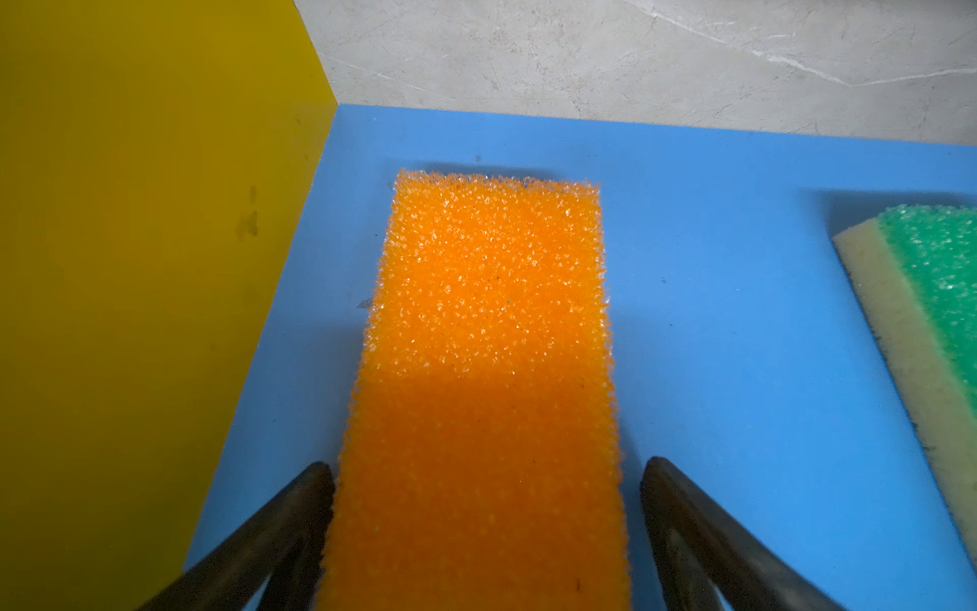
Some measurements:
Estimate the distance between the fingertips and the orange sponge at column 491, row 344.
About 37 millimeters
